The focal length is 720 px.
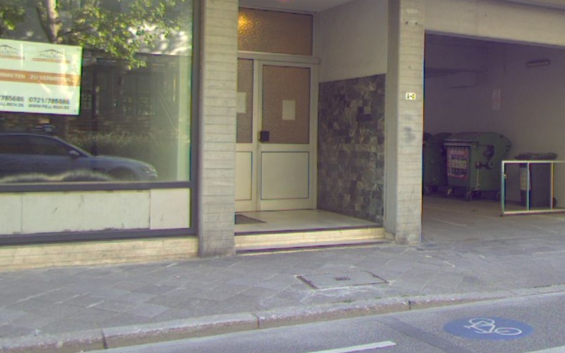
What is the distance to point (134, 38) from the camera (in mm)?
11647

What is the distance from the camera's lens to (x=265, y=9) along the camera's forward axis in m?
11.3

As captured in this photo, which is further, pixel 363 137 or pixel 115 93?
pixel 115 93

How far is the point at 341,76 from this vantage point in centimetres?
1070

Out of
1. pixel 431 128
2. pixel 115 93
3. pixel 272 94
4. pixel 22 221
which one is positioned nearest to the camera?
pixel 22 221

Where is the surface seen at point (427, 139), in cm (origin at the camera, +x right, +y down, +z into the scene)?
(335, -80, 1620)

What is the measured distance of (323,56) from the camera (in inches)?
440

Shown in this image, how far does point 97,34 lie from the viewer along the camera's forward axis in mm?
12709

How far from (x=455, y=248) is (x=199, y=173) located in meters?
3.26

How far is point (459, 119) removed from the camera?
1691 cm

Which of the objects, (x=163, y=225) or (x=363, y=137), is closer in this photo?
(x=163, y=225)

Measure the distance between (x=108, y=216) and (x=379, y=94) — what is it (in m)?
3.73

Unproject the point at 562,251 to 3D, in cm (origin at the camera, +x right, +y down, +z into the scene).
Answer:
(358, 94, 883)

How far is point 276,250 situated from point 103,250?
188 cm

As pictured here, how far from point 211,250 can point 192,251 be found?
0.21m

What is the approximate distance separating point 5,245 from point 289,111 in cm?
494

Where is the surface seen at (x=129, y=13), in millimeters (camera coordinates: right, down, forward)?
(-2070, -2177, 10209)

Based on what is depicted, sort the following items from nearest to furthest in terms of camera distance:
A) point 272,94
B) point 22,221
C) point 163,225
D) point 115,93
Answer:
point 22,221
point 163,225
point 272,94
point 115,93

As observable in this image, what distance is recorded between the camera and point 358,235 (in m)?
9.53

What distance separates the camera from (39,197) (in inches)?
313

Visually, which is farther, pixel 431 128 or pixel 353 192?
pixel 431 128

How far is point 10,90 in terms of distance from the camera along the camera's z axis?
7802mm

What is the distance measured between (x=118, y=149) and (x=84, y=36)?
202cm
